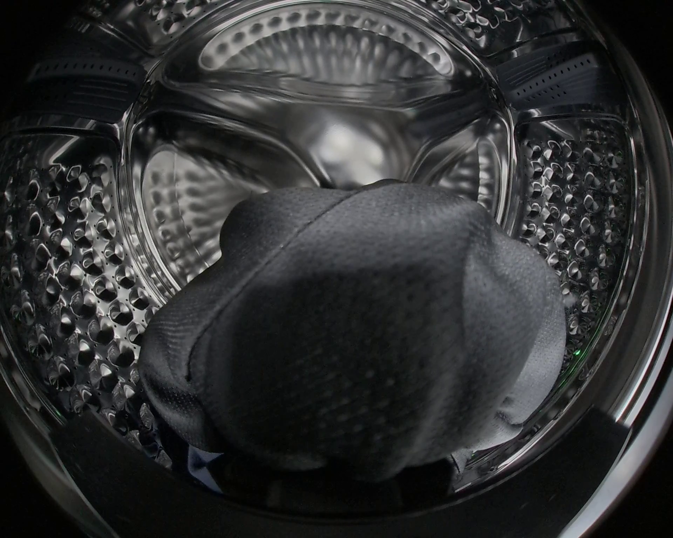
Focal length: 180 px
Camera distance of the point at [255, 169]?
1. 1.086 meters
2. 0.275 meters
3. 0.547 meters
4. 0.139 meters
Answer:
4. 0.139 meters
